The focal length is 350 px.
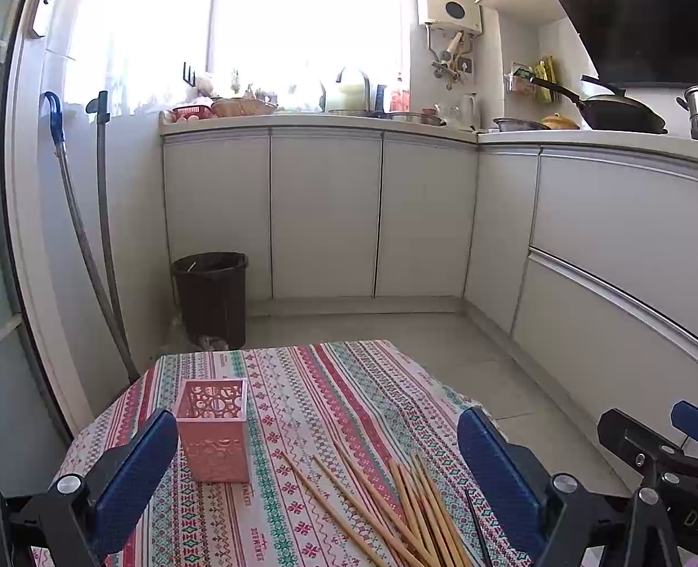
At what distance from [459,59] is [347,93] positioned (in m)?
0.726

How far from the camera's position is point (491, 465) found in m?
0.083

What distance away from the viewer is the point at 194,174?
3.696 feet

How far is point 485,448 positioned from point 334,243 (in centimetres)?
123.2

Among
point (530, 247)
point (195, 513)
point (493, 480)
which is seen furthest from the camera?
point (530, 247)

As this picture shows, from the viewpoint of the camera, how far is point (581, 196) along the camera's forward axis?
0.757 metres

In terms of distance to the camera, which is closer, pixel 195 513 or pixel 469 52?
pixel 195 513

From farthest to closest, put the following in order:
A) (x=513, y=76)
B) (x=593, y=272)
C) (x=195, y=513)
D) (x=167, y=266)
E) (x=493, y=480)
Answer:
(x=513, y=76) > (x=167, y=266) > (x=593, y=272) > (x=195, y=513) > (x=493, y=480)

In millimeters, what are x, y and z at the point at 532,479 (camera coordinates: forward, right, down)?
(67, 48, 47)

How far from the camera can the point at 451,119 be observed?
1549 mm

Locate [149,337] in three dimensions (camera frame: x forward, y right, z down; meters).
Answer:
(0.968, -0.641, 0.163)

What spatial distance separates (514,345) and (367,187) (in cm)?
78.2

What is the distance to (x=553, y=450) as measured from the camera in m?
0.704

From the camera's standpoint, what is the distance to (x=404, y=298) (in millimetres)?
1431

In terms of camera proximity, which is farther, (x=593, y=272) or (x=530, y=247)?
(x=530, y=247)

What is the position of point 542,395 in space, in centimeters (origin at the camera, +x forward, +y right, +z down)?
(93.6, 62.4, 33.7)

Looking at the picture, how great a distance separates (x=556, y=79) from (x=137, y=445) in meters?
1.983

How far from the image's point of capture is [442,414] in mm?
472

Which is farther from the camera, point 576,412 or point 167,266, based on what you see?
point 167,266

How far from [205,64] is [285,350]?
1.766m

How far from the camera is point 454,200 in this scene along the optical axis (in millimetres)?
1321

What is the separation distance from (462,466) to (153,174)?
120.2 centimetres

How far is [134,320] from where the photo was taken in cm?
87.0
